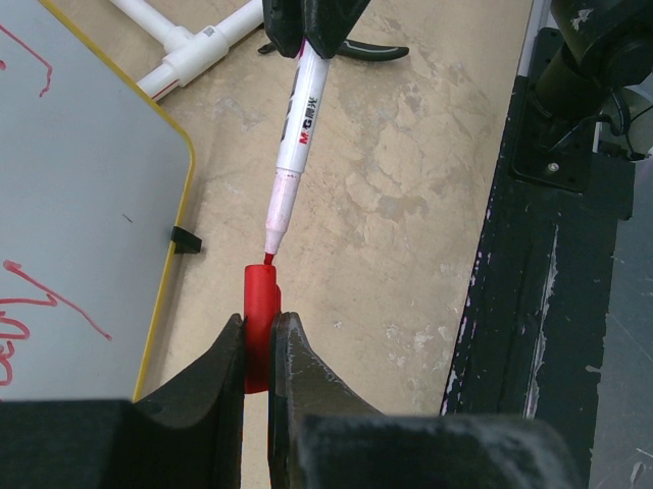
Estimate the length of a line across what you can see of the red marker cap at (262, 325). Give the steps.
True size ≈ 4.1 cm
Opposite edges: (262, 264), (262, 391)
Apparent size = 391 − 264 = 127 px
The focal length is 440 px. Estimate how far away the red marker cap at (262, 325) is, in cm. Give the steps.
Distance from the camera = focal length × true size / apparent size = 440 × 4.1 / 127 = 14.2 cm
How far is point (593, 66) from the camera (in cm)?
35.4
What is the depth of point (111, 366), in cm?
31.3
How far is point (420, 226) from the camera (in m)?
0.404
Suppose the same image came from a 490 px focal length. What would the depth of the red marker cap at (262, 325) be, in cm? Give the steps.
Distance from the camera = focal length × true size / apparent size = 490 × 4.1 / 127 = 15.8 cm
